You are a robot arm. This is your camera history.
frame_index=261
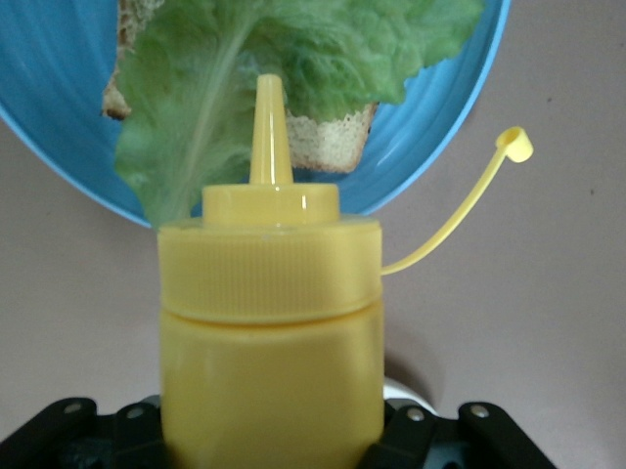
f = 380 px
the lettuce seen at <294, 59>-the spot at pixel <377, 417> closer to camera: The spot at pixel <377, 417>
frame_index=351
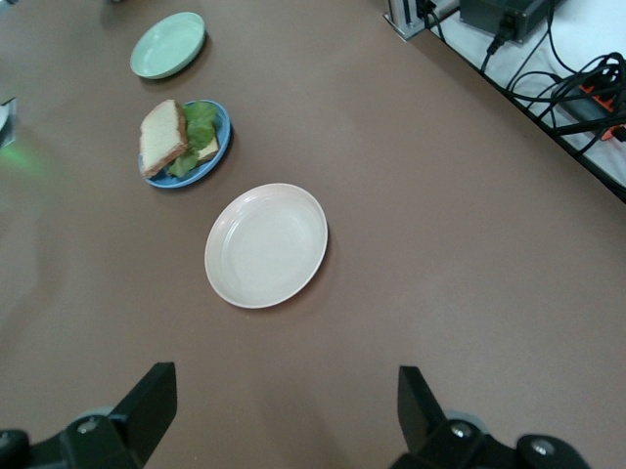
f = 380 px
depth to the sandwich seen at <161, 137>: 68.9 cm
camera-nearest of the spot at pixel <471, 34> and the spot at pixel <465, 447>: The spot at pixel <465, 447>
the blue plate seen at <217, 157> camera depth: 66.7 cm
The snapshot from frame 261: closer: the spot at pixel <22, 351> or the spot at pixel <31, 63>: The spot at pixel <31, 63>
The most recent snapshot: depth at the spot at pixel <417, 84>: 61.6 cm
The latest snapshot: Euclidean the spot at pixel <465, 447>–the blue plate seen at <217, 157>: 63.8 cm
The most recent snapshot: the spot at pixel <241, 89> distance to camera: 75.8 cm
